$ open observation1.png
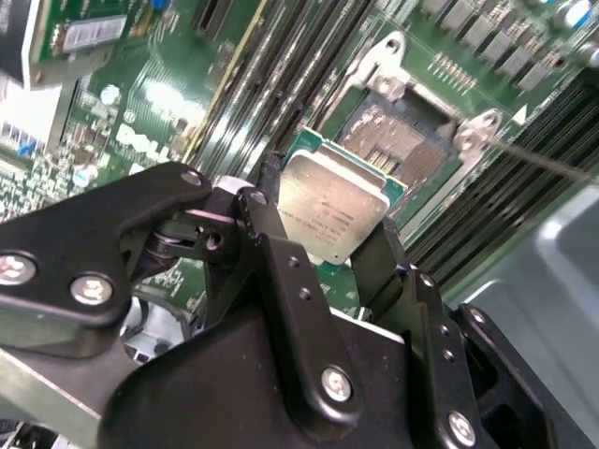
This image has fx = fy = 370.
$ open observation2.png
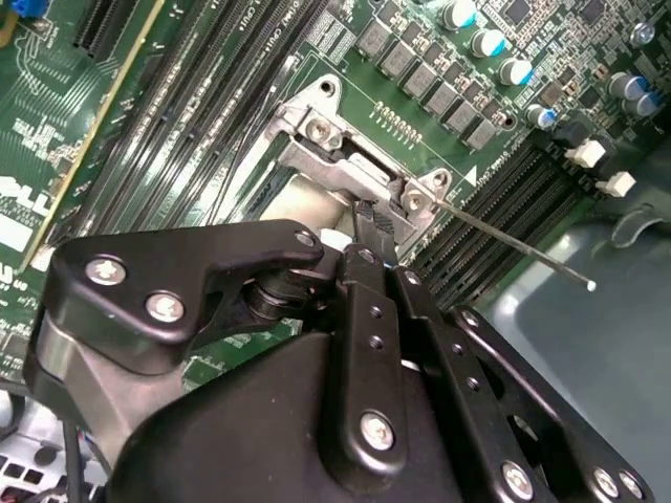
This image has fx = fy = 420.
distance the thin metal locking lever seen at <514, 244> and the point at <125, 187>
Approximately 134 mm.
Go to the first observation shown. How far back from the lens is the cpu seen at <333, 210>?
Approximately 146 mm.
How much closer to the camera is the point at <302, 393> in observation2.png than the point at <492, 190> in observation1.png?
107 mm.
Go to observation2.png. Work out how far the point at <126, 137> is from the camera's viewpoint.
Approximately 142 mm.
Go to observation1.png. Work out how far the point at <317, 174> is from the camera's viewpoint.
Approximately 140 mm.
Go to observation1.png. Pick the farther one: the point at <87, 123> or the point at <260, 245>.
The point at <87, 123>.
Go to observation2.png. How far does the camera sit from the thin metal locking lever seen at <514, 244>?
Approximately 122 mm.
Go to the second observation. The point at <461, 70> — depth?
Approximately 144 mm.
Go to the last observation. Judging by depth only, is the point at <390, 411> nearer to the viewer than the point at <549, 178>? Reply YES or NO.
YES.
